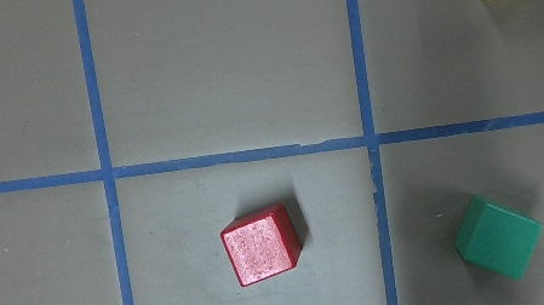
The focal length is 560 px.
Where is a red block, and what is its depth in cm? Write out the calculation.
Location: (263, 245)
Edge pixels: (230, 258), (294, 231)
Apparent span = √((294 - 230)² + (258 - 231)²) = 69 px
Physical span ≈ 5.9 cm
Depth = focal length · physical span / apparent span = 560 · 5.9 / 69 = 47.9 cm
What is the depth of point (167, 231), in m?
0.509
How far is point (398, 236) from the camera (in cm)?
50.0
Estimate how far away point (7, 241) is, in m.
0.515
